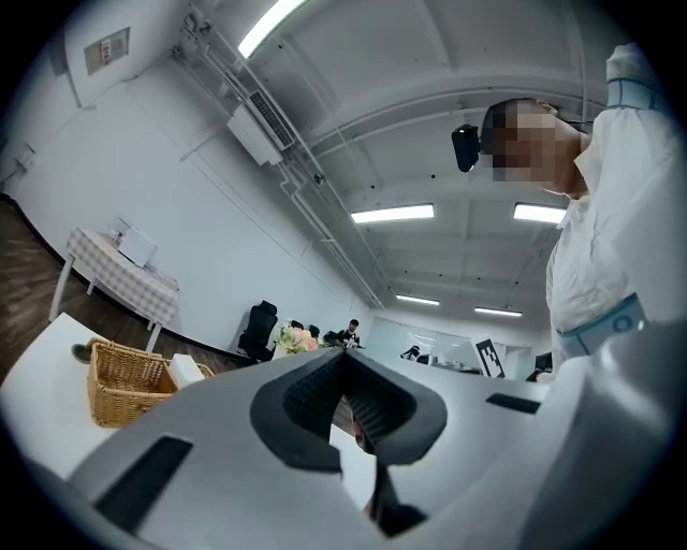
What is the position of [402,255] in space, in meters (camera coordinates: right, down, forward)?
(1.570, -0.440, 4.233)

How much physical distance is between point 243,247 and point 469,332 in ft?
19.69

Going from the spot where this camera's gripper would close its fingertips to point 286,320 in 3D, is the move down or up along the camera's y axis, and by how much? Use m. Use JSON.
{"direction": "down", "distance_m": 0.916}

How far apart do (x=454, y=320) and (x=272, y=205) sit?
5.70 m

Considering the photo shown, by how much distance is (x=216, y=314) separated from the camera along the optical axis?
77.59 inches

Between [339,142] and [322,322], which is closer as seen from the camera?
[339,142]

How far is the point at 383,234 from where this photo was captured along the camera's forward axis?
12.536 ft

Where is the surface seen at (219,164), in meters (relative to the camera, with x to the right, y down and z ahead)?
(-1.824, -1.565, 1.779)

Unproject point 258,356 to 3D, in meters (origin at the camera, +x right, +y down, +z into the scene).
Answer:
(-1.143, 1.133, 1.877)

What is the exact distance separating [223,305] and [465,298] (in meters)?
6.20

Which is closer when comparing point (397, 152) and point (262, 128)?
point (262, 128)

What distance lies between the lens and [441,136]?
5.074 ft

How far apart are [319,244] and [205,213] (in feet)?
7.55

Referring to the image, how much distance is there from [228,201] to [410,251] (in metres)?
3.99

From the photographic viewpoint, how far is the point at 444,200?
2.37m

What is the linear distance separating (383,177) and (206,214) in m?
2.76

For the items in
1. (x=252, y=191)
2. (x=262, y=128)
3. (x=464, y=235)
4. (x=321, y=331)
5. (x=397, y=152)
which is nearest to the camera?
(x=262, y=128)

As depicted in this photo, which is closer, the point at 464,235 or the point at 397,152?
the point at 397,152

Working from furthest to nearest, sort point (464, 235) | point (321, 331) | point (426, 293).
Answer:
1. point (426, 293)
2. point (321, 331)
3. point (464, 235)

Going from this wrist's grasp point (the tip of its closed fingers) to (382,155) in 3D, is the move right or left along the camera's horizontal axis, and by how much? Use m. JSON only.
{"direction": "right", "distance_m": 0.573}

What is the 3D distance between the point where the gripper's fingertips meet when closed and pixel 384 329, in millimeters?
5729

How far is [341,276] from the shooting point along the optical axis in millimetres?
4405

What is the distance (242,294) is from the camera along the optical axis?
230.4 cm

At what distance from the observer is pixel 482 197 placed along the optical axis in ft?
6.39

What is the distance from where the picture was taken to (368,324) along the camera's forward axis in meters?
5.93

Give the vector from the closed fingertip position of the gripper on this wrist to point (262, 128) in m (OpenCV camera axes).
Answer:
(-1.076, -1.932, 1.473)

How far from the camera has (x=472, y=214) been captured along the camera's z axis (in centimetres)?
238.0
